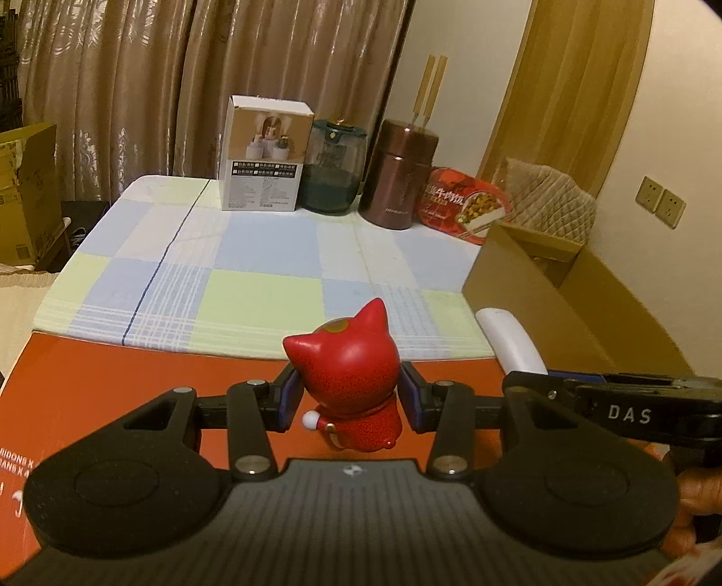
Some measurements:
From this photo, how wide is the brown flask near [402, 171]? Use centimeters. 10.7 centimeters
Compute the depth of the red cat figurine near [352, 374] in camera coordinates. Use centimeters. 12.8 centimeters
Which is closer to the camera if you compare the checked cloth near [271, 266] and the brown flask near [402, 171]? the checked cloth
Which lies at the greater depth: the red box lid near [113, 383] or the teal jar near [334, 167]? the teal jar
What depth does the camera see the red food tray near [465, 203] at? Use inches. 25.5 inches
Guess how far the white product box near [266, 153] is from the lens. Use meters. 0.502 meters
